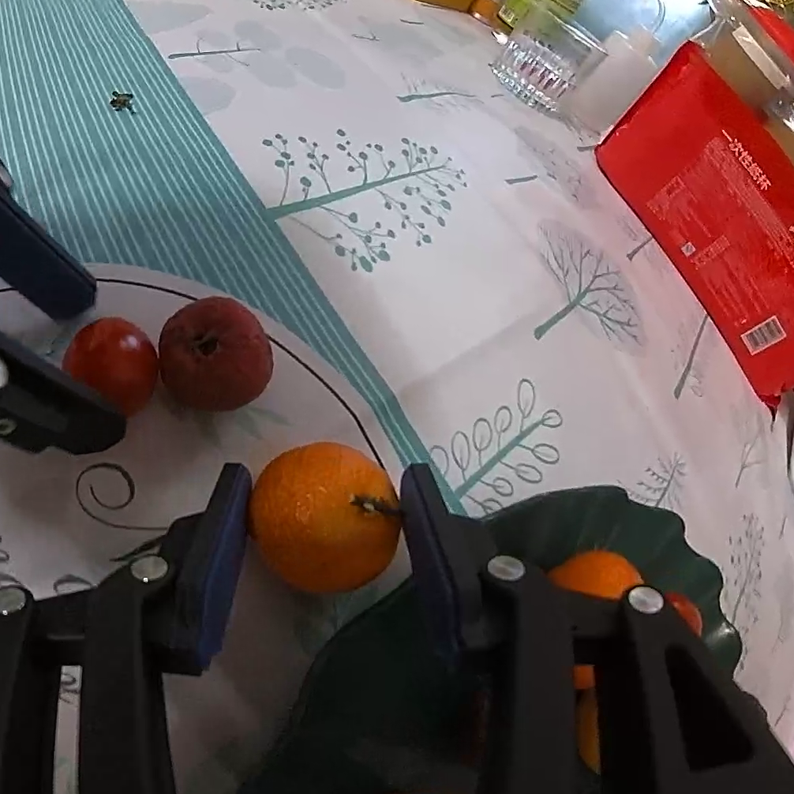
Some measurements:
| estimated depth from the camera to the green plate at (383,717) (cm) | 10.2 |
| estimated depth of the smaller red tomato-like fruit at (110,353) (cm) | 11.8 |
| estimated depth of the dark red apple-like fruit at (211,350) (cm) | 12.4 |
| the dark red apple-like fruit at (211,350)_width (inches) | 1.2 |
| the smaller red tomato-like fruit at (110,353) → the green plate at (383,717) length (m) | 0.123 |
